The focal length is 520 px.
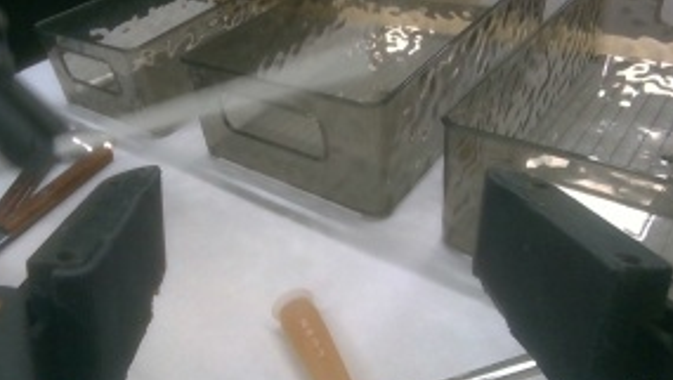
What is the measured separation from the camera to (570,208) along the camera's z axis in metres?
0.088

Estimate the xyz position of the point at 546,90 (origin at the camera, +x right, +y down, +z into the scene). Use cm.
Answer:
(13.4, -6.5, 34.8)

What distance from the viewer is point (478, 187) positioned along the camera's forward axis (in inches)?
9.68

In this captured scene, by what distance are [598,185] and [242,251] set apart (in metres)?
0.177

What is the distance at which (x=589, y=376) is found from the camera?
78 millimetres

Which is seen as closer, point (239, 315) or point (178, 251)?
point (239, 315)

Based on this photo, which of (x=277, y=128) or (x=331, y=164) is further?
(x=277, y=128)

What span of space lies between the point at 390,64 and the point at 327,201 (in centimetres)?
18.6

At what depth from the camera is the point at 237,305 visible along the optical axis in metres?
0.260

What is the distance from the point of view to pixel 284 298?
25.3 cm

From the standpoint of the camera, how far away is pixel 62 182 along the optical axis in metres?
0.341

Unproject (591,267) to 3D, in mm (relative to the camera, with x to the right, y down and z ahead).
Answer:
(35, 11, 76)

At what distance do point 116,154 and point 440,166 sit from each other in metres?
0.240

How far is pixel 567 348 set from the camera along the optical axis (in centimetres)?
8.2

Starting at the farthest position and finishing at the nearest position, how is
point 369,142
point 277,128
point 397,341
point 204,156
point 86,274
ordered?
point 204,156 → point 277,128 → point 369,142 → point 397,341 → point 86,274

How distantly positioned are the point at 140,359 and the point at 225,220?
100 mm

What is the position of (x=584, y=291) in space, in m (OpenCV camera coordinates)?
(0.034, 0.014, 0.077)

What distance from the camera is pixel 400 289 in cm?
26.2

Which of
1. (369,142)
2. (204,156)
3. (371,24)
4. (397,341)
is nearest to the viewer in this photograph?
(397,341)

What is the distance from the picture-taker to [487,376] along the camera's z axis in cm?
21.6

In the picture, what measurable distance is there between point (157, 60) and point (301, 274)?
0.676 ft

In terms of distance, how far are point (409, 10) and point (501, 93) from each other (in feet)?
0.814
